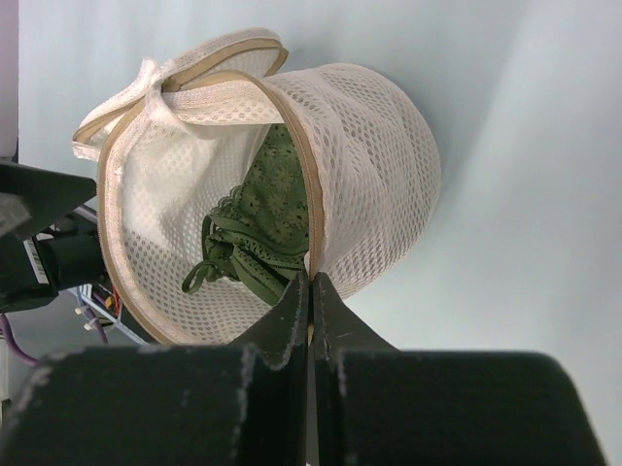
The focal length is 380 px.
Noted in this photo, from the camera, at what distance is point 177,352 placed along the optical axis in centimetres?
3.4

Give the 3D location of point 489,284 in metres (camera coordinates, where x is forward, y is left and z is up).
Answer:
(0.264, -0.123, -0.038)

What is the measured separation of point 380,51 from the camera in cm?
27.6

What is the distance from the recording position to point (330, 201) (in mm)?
150

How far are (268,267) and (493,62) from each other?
195mm

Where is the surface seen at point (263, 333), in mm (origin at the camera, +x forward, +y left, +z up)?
(86, 11, -23)

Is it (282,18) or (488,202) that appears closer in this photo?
(488,202)

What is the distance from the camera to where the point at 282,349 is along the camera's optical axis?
7.5 cm

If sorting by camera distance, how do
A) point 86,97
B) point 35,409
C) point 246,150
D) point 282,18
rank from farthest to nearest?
1. point 86,97
2. point 282,18
3. point 246,150
4. point 35,409

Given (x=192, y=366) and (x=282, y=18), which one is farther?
(x=282, y=18)

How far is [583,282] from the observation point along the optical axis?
0.772 feet

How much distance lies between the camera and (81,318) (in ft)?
1.77

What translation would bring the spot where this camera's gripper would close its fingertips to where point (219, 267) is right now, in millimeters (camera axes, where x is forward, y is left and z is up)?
(88, 58, -6)

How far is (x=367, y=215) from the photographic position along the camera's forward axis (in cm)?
17.9

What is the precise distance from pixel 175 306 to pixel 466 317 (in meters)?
0.20

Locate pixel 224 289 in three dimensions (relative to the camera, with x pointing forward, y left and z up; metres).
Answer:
(0.238, 0.056, -0.037)

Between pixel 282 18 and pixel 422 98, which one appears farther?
pixel 282 18

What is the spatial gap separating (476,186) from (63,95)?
1.688ft

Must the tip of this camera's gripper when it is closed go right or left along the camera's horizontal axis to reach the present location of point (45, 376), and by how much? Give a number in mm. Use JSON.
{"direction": "left", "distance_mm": 22}

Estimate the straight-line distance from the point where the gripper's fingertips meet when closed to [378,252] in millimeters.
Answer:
55

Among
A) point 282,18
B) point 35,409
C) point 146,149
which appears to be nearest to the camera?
point 35,409

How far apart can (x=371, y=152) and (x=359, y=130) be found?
12 millimetres

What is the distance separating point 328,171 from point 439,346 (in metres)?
0.20

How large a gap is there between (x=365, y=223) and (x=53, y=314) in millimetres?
606

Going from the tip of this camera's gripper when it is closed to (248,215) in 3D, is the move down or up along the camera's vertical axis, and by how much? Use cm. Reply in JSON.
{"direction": "up", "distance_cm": 2.8}

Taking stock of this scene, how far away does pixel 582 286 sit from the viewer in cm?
23.6

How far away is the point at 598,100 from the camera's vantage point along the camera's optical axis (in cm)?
21.9
